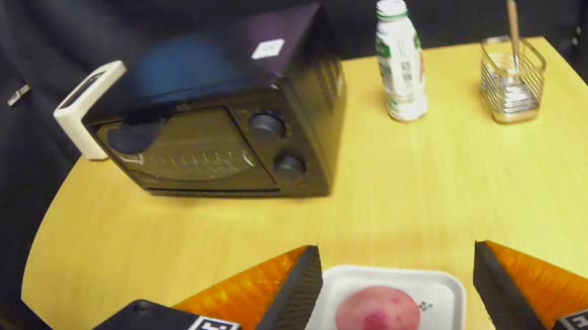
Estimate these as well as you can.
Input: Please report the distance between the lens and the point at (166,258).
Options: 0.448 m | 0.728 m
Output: 0.448 m
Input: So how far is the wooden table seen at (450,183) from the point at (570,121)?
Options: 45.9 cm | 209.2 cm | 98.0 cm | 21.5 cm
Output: 21.5 cm
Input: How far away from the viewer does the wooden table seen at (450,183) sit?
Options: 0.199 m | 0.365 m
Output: 0.365 m
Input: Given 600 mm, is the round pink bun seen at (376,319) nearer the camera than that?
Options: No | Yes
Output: Yes
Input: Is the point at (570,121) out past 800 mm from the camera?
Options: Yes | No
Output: No
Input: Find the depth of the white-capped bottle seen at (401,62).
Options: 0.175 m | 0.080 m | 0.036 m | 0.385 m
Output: 0.385 m
